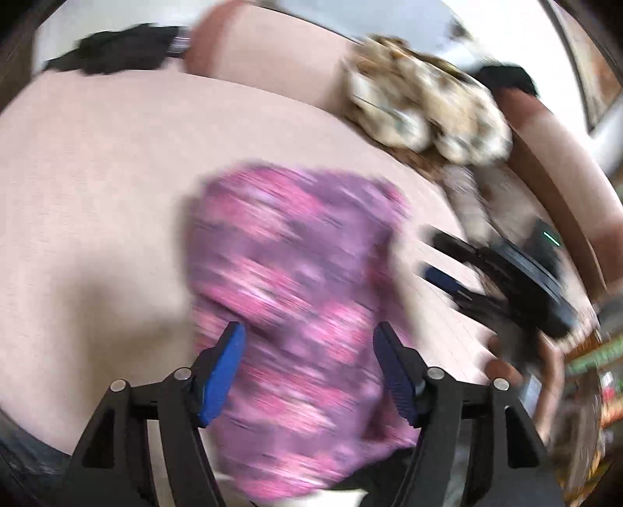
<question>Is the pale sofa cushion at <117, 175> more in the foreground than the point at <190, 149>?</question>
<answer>yes</answer>
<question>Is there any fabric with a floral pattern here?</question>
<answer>Yes, there is.</answer>
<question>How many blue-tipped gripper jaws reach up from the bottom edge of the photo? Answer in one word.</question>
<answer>Two</answer>
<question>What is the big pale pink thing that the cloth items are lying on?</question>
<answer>A sofa</answer>
